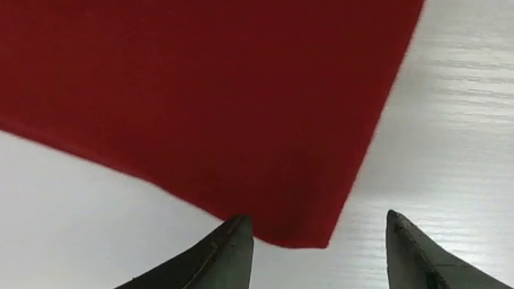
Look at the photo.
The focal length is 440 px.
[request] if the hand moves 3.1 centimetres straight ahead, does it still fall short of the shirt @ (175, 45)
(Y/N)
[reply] Y
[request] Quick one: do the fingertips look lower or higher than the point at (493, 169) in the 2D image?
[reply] lower
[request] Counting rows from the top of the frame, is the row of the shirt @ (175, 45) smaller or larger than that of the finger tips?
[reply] smaller
